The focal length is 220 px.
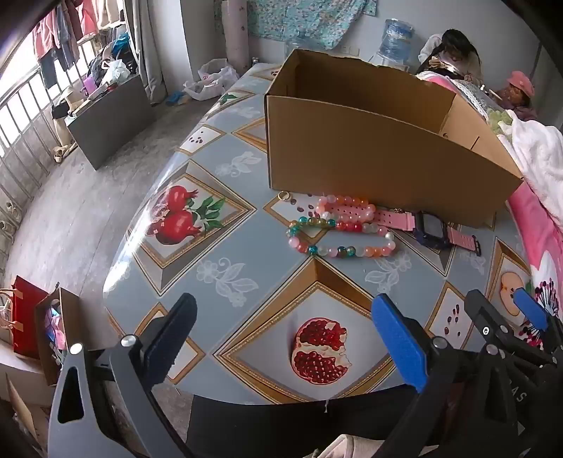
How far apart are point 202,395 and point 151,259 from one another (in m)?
0.143

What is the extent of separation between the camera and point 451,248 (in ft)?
0.657

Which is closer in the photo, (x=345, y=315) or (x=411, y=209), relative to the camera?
(x=345, y=315)

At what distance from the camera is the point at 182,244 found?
0.204 m

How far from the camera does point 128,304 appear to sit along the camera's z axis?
0.569 feet

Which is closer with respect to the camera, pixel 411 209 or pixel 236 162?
pixel 411 209

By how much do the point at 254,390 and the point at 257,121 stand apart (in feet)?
1.143

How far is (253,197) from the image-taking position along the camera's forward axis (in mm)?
231

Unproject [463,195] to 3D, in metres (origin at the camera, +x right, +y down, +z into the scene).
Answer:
(0.197, -0.045, 0.169)

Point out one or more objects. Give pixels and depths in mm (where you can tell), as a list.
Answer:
- bench (246, 254): 199 mm
- bead bracelets (338, 229)
- cardboard box (369, 152): 163 mm
- small gold ring (283, 196)

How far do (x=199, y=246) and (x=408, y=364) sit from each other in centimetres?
19.5

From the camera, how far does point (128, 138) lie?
3.416 ft

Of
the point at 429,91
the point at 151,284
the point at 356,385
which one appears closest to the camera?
the point at 356,385

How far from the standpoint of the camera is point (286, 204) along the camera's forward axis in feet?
0.743

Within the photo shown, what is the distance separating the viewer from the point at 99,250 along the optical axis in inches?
27.73

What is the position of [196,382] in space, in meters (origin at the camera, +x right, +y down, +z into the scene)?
(-0.073, 0.124, 0.145)

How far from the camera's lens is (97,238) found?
28.82 inches

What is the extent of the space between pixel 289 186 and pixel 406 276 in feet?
0.500
